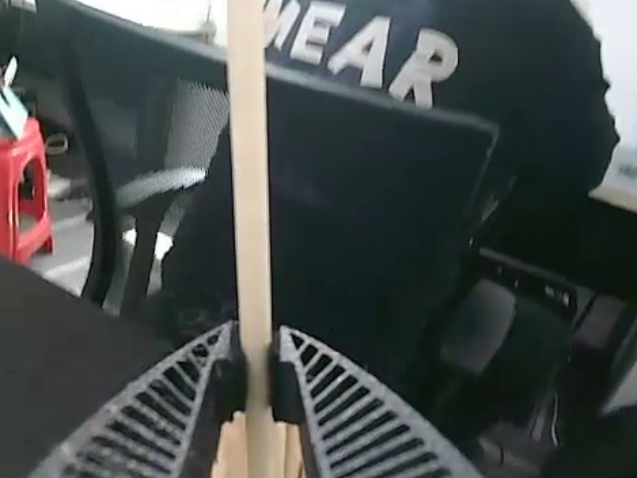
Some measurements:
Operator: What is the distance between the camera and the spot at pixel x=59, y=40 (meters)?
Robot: Around 0.560 meters
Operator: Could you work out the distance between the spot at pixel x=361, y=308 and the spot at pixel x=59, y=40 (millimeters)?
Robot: Around 378 millimeters
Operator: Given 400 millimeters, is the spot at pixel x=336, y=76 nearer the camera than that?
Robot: No
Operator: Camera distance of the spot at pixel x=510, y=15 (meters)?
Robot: Around 0.566 meters
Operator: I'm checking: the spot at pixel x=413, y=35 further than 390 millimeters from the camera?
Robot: Yes
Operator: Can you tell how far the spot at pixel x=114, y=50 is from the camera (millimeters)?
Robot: Around 539 millimeters
